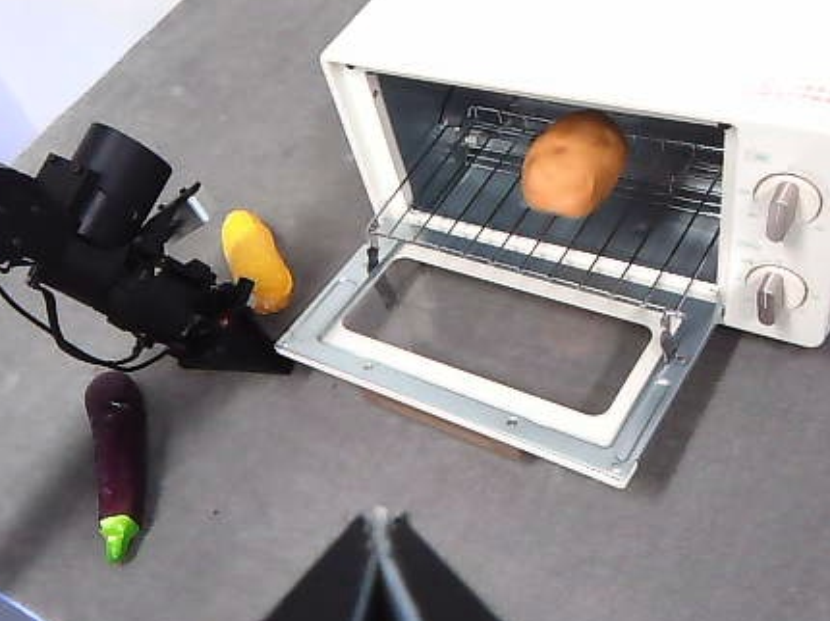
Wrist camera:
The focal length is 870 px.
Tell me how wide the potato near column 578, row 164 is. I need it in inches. 3.2 inches
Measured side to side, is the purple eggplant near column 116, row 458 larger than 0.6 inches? yep
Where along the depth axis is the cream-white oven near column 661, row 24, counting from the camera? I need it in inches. 21.4 inches
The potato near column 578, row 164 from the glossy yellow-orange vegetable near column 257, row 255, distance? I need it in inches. 11.8 inches
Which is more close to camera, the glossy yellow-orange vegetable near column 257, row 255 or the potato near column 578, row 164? the potato
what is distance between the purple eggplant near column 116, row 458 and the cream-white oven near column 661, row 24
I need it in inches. 19.1 inches
